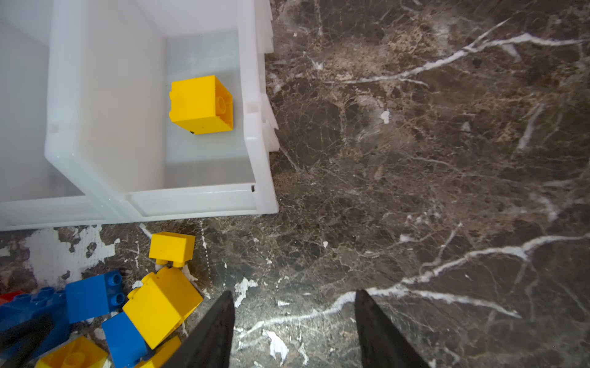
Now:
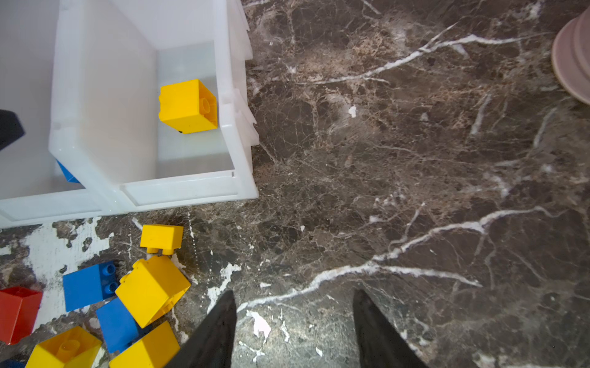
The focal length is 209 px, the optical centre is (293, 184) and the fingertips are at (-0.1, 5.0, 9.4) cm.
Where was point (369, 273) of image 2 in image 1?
[397, 297]
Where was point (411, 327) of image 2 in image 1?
[441, 356]
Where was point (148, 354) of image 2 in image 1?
out of view
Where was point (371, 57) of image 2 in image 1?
[408, 55]
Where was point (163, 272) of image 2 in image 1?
[173, 286]
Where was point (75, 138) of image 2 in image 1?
[74, 144]
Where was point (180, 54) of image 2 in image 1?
[193, 43]
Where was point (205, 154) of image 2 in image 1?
[219, 158]
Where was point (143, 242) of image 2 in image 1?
[152, 253]
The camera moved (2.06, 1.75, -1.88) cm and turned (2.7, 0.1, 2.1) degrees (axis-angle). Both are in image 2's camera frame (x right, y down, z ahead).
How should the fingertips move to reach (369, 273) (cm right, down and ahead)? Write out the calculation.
Same point in image 1: (397, 297)
Lens distortion: small
Corrected for the turn = (397, 297) rotated by (-2.7, -0.1, -2.1) degrees = (404, 306)
Disparity in x = 404 - 369 = 35 px
Pixels from centre = 404 - 293 = 111 px
Depth = (focal length * move right - pixels from centre * move ahead) / disparity = (209 * 2.06 - 111 * (-1.88)) / 35 = (430.54 - (-208.68)) / 35 = 639.22 / 35 = 18.3 cm
Right of the camera ~ 6.7 cm
Down from the camera ~ 7.4 cm
Offset = (right, down, depth) - fingertips = (6.7, 7.4, 18.3) - (-0.1, 5.0, 9.4) = (6.8, 2.4, 8.9) cm
Would closing now pinch that exact spot? no
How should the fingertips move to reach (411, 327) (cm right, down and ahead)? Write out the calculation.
Same point in image 1: (441, 356)
Lens distortion: small
Corrected for the turn = (441, 356) rotated by (-2.7, -0.1, -2.1) degrees = (453, 367)
Disparity in x = 453 - 411 = 42 px
Pixels from centre = 453 - 293 = 160 px
Depth = (focal length * move right - pixels from centre * move ahead) / disparity = (209 * 2.06 - 160 * (-1.88)) / 42 = (430.54 - (-300.8)) / 42 = 731.34 / 42 = 17.4 cm
Right of the camera ~ 9.9 cm
Down from the camera ~ 11.2 cm
Offset = (right, down, depth) - fingertips = (9.9, 11.2, 17.4) - (-0.1, 5.0, 9.4) = (10.0, 6.2, 8.0) cm
Would closing now pinch that exact spot? no
